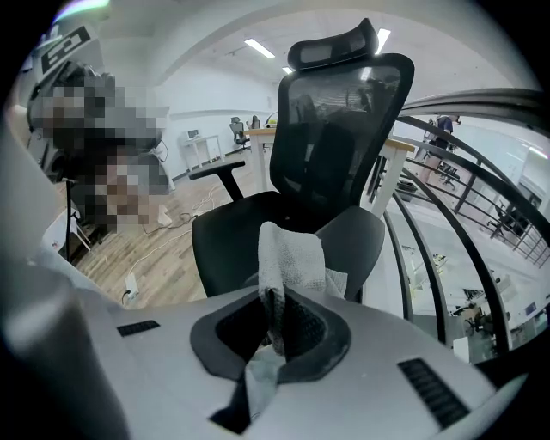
Now determine: the point at (314, 161) or the point at (338, 247), which is farther from the camera?
[1] the point at (314, 161)
[2] the point at (338, 247)
Answer:
1
Which is at less depth: the point at (276, 192) or the point at (176, 216)?
[1] the point at (276, 192)
[2] the point at (176, 216)
Answer:
1
how far between the point at (176, 216) and the point at (338, 247)
[1] 112.4 inches
[2] 70.1 inches
[3] 43.7 inches
Answer:
2
Along the viewing direction, how far away is the point at (184, 219)?
[1] 90.9 inches
[2] 162.2 inches
[3] 50.9 inches
Answer:
3
Quick one: the point at (265, 308) nearer the lens than the point at (222, 187)?
[1] No
[2] Yes
Answer:
2
